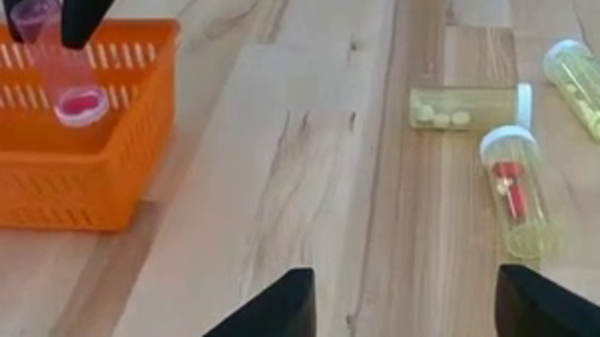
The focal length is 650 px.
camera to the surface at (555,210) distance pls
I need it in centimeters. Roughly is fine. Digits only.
29
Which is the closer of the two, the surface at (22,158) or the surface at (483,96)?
surface at (22,158)
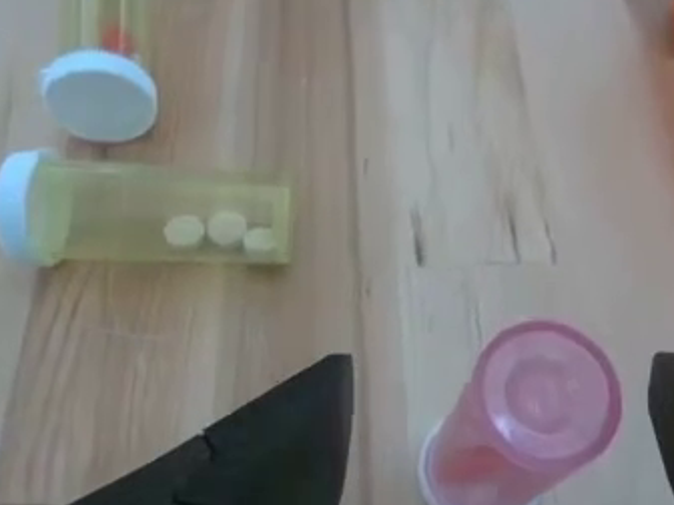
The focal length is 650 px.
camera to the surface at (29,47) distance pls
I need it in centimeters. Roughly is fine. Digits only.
21
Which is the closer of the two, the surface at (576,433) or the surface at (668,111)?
surface at (576,433)
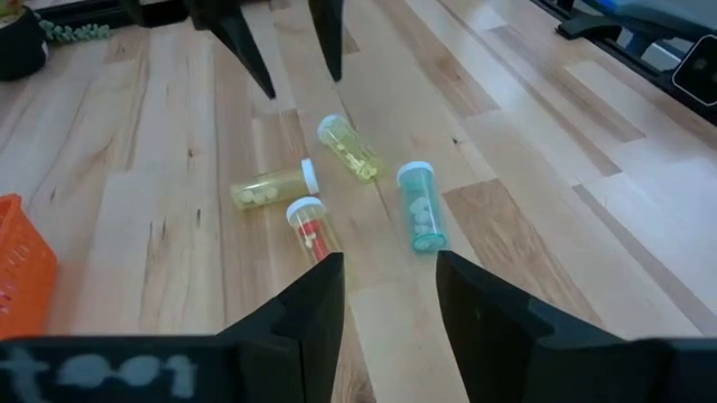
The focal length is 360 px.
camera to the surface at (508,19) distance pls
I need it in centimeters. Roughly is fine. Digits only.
43
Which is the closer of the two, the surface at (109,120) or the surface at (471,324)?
surface at (471,324)
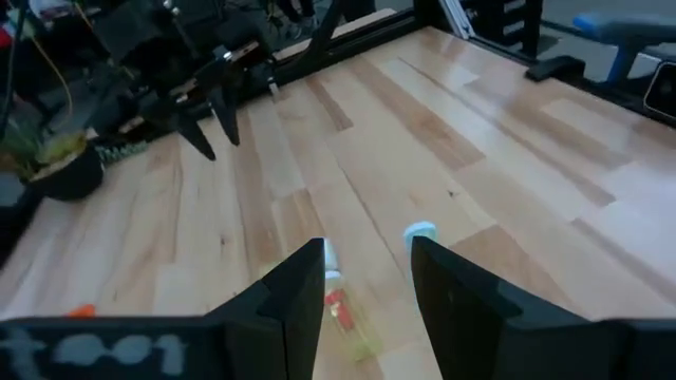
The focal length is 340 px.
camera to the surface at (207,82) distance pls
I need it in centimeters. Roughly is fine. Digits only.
32
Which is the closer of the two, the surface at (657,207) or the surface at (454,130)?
surface at (657,207)
